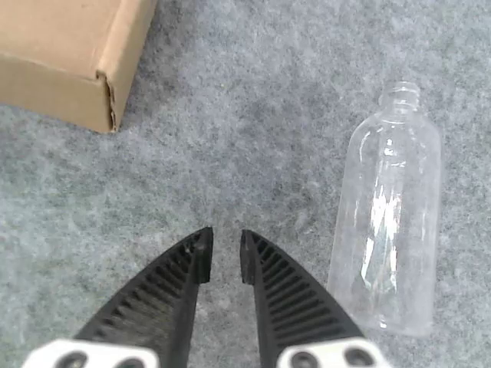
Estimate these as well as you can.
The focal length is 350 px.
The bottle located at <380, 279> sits 17.0 cm from the camera.
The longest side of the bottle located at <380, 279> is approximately 13.3 cm.
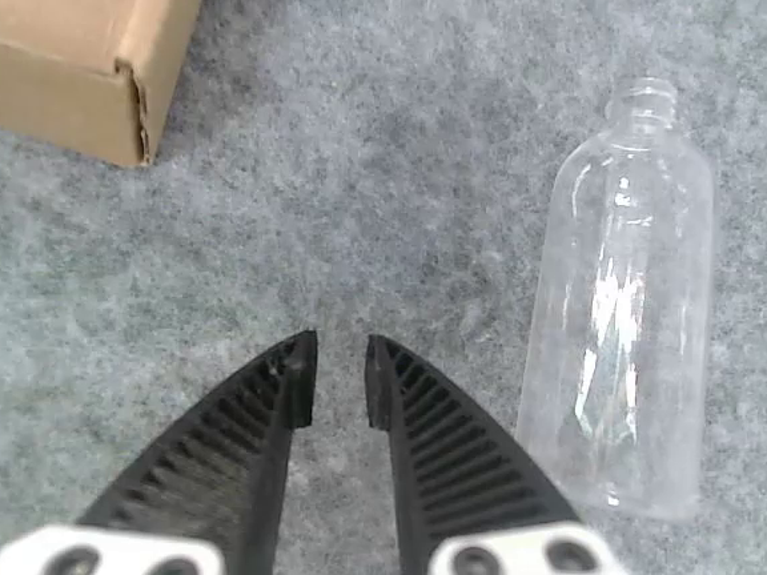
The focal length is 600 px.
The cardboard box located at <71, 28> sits 10.0 cm from the camera.
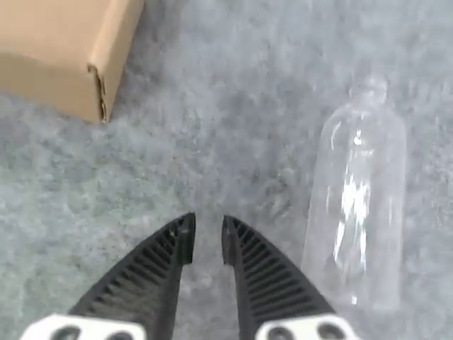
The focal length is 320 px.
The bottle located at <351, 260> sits 17.2 cm from the camera.
